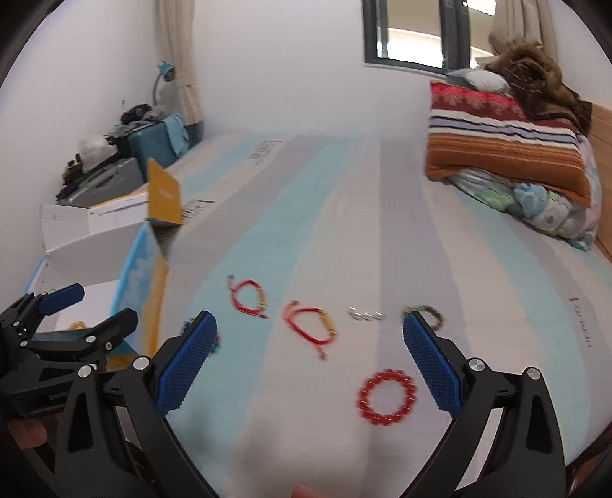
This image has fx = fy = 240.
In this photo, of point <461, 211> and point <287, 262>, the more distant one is point <461, 211>.
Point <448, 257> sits forty-four centimetres from the camera.
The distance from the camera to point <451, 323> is thirty-one centimetres.
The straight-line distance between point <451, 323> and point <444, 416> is fifteen centimetres.
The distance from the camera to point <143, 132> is eighty-three centimetres.
